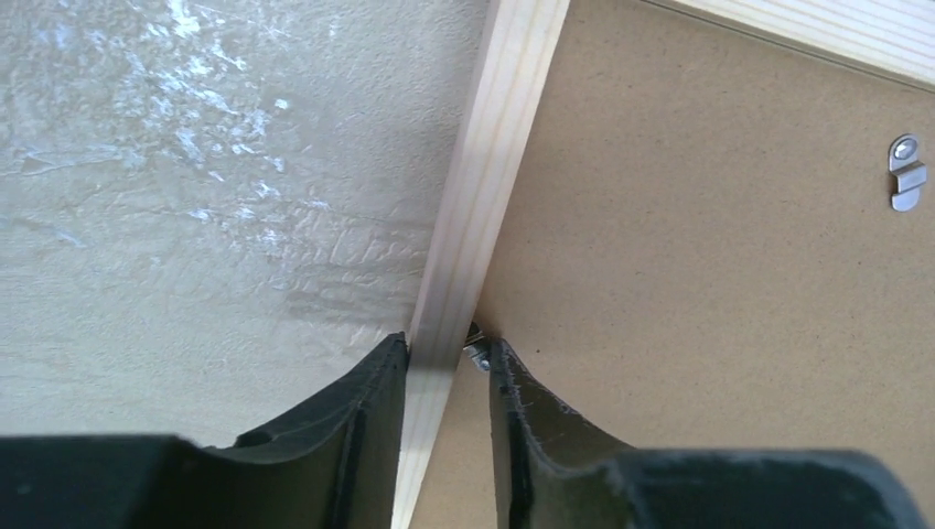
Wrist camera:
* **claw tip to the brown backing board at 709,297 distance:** 85 millimeters
